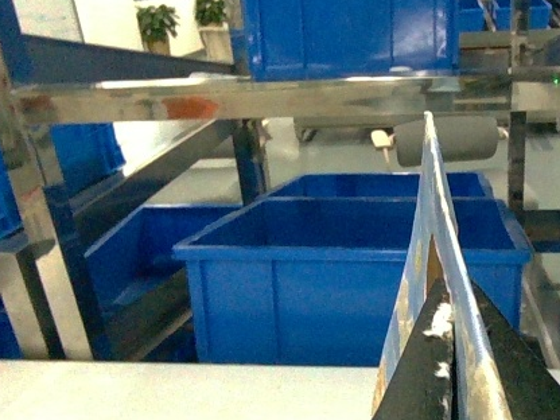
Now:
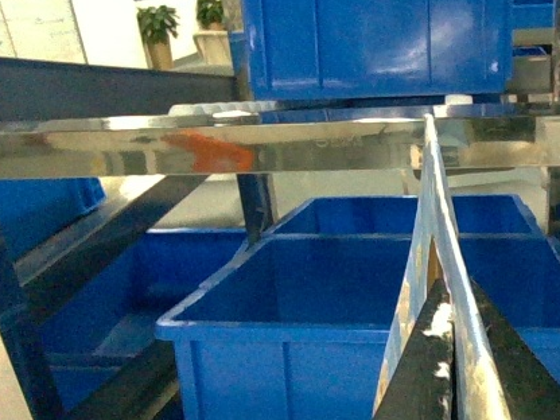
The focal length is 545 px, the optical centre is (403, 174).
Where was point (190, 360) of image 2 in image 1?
[199, 276]
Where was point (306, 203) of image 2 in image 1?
[296, 178]
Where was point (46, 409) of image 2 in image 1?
[89, 310]
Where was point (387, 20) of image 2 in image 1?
[358, 15]
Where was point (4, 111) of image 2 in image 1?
[61, 79]
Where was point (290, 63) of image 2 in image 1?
[280, 49]
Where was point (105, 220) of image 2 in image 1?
[126, 177]
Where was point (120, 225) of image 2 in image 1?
[139, 182]
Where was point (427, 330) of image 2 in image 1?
on the gripper
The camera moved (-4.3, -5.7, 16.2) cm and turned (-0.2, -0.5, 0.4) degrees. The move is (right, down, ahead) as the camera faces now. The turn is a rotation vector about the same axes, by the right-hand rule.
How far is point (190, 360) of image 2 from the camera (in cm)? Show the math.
In image 1: (199, 276)
Lens distortion: small
Without the rotation = (199, 276) rotated by (0.2, 0.5, -0.4) degrees = (205, 275)
Shift in y = 275 - 360 = -85 px
Pixels from centre = 275 - 174 = 101 px
Depth = (focal length * move down - pixels from centre * move ahead) / shift = (545 * (-5.7) - 101 * 16.2) / (-85) = (-3106.5 - 1636.2) / (-85) = -4742.7 / (-85) = 55.8 cm
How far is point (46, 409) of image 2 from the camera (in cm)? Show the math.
In image 1: (89, 310)
Lens distortion: too large to triangulate
Estimated depth: about 51.6 cm
